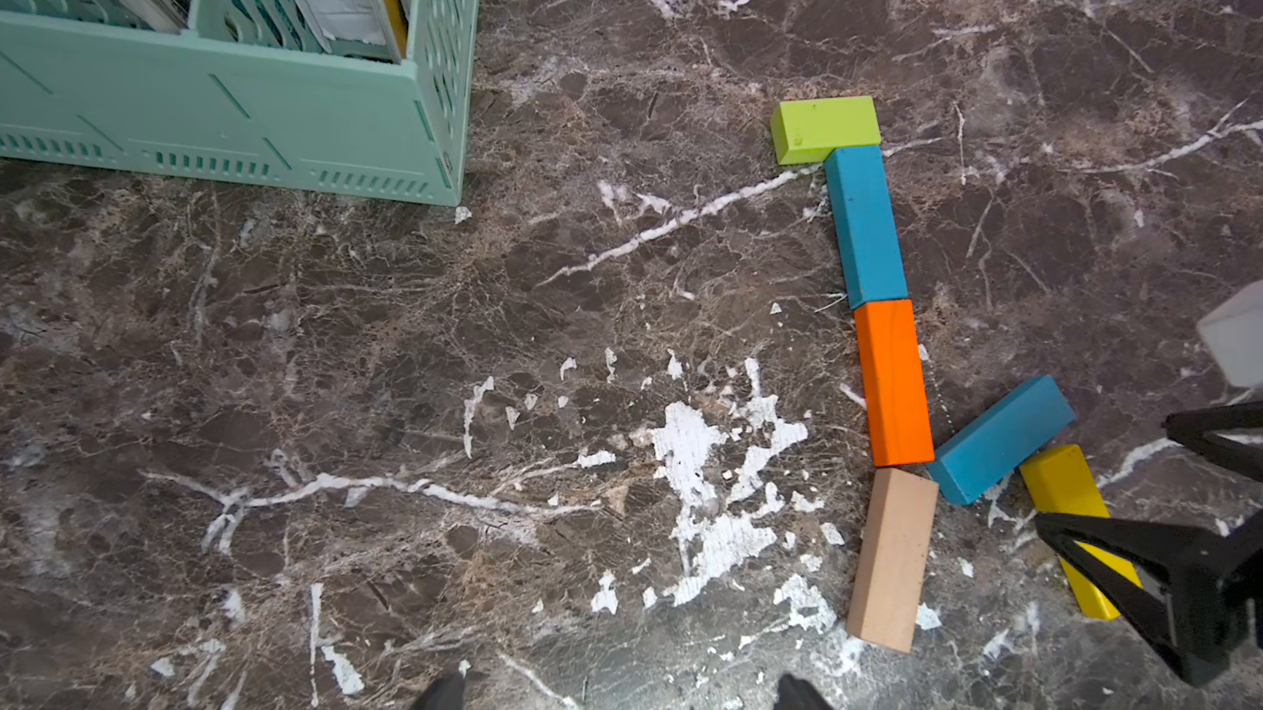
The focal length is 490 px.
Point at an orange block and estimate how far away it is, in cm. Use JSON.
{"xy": [895, 391], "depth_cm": 27.9}
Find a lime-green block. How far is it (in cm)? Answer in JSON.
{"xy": [818, 127], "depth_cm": 29.2}
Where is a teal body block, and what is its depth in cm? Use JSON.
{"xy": [1026, 419], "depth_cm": 28.3}
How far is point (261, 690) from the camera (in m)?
0.241
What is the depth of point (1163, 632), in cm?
21.1
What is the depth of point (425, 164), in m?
0.244
